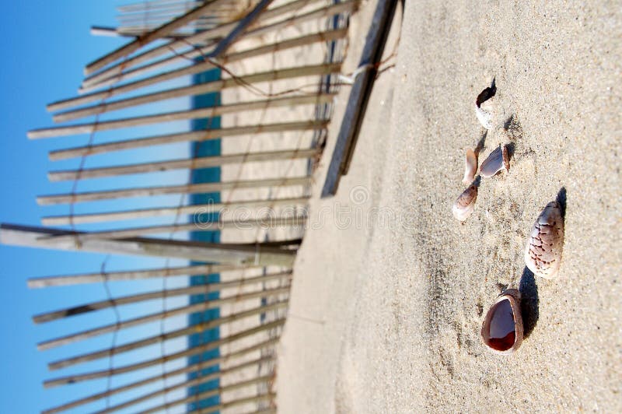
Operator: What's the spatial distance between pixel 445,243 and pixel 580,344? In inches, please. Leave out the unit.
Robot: 5
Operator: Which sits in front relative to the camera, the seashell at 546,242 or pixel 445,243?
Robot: seashell at 546,242
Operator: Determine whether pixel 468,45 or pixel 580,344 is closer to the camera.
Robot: pixel 580,344
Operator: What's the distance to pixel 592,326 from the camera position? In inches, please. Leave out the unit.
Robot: 12
